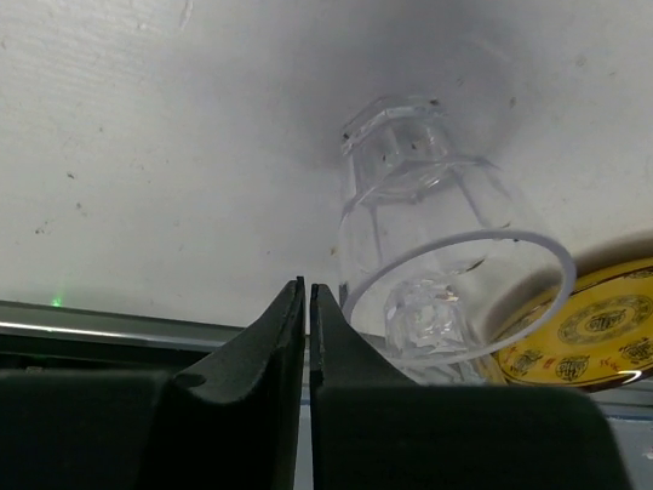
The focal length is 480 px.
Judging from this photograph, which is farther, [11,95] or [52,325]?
[52,325]

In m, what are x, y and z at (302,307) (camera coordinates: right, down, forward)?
(-0.007, 0.017, 0.129)

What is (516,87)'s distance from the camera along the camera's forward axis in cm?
16.1

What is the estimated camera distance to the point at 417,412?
0.03 m

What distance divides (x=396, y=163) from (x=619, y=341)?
233 millimetres

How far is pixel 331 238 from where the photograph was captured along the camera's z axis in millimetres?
211

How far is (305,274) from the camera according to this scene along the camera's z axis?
0.752 ft

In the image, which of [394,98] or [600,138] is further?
[600,138]

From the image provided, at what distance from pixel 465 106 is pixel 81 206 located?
149 mm

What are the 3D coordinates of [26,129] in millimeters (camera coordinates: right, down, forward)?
(-100, -39, 156)

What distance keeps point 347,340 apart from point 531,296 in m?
0.20

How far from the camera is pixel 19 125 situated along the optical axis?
0.15 m

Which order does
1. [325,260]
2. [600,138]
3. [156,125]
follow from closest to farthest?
1. [156,125]
2. [600,138]
3. [325,260]

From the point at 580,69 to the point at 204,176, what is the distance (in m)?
0.14

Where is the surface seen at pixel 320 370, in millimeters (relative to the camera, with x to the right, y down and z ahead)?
(-1, 21, 81)

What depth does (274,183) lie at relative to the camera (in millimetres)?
184

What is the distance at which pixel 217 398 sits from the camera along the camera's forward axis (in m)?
0.06

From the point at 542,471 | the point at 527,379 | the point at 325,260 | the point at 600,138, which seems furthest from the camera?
the point at 527,379

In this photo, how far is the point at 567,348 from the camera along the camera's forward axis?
1.011ft

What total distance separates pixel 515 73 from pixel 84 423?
0.16 metres

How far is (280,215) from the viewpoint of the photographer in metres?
0.20

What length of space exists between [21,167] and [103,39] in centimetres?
6.3

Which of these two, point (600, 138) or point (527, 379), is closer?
point (600, 138)
